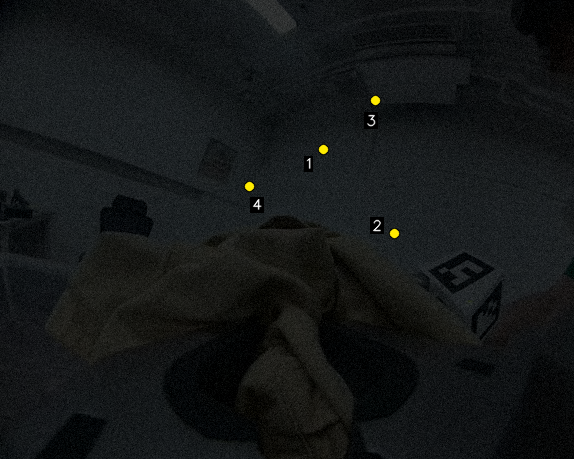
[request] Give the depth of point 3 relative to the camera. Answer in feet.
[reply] 4.6
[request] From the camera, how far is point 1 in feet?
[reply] 6.5
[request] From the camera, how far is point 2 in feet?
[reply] 4.3
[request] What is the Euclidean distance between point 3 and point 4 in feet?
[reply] 7.0
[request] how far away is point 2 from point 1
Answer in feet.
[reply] 4.4
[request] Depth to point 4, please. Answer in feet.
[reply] 8.8
